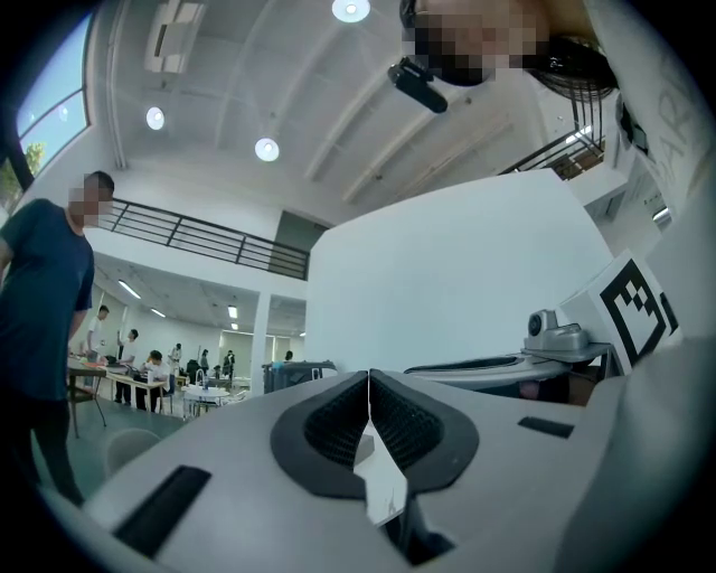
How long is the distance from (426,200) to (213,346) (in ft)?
24.05

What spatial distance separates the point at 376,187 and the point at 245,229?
427.0 centimetres

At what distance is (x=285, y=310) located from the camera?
417.3cm

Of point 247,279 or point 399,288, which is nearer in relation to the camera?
point 399,288

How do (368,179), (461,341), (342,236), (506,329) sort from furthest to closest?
(368,179) > (342,236) > (461,341) > (506,329)

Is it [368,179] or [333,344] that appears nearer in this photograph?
[333,344]

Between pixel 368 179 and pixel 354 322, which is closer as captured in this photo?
pixel 354 322

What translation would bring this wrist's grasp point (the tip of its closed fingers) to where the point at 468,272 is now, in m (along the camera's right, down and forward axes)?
(0.838, -0.166, 1.126)

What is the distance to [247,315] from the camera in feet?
14.39

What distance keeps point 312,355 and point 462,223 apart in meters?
2.88

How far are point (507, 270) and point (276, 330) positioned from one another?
22.430 ft

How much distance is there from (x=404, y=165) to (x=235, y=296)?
599.5cm

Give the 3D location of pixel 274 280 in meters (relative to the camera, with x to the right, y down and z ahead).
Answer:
(-1.831, -0.128, 3.279)

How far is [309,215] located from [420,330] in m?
4.53

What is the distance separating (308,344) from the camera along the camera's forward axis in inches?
117.28

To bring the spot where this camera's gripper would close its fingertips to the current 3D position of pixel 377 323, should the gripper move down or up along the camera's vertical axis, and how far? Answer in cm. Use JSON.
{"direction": "down", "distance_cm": 36.0}

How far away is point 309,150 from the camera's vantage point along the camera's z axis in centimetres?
391.2

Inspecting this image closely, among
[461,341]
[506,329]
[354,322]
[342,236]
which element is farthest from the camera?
[342,236]

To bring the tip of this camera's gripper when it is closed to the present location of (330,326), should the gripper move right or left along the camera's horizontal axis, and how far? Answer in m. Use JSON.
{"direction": "left", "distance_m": 0.505}

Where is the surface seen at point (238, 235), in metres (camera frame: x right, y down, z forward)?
(-2.729, -1.123, 3.160)

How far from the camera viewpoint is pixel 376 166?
175.29 inches

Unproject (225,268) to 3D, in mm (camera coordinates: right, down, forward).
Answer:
(-2627, -354, 2711)

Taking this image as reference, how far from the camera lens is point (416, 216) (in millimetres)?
1750

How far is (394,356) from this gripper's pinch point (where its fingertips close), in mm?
1616

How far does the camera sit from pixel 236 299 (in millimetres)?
3399

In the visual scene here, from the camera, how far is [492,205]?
3.780 feet

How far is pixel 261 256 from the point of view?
3.42m
